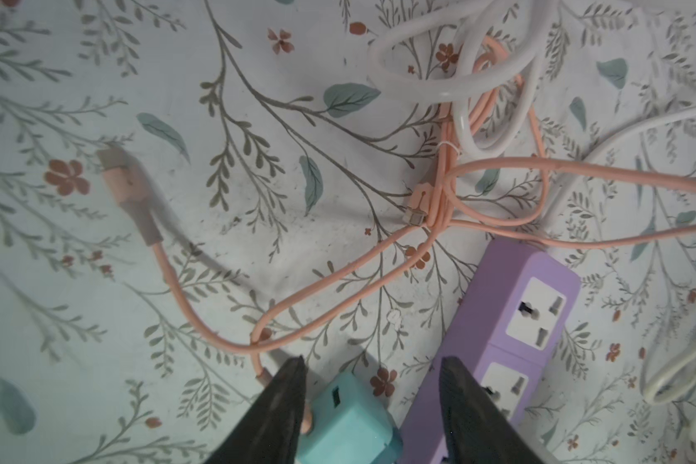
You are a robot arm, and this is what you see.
What is the Euclidean distance from the gripper fingertips to the purple power strip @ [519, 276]?
(a) 17.1 centimeters
(b) 9.1 centimeters
(c) 60.5 centimeters
(d) 32.1 centimeters
-> (b)
